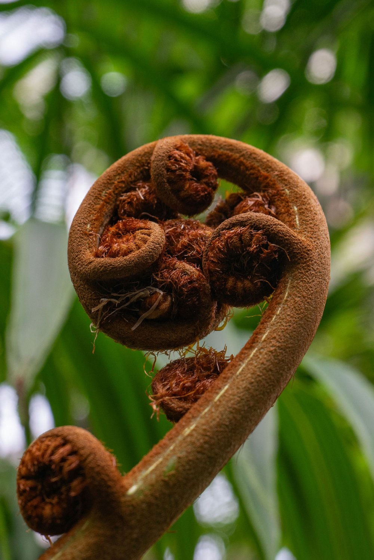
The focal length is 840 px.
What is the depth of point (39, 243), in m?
0.899
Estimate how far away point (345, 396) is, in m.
0.977
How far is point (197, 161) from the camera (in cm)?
52.1
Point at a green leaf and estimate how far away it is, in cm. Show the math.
Location: (37, 298)
Edges: (23, 385), (47, 224)
Apparent size = √((47 − 23)² + (385 − 224)²) = 163 px
Actual size ≈ 16.0 cm
Distance from the camera = focal length × actual size ÷ apparent size = 840 × 16.0 ÷ 163 = 82.5 cm
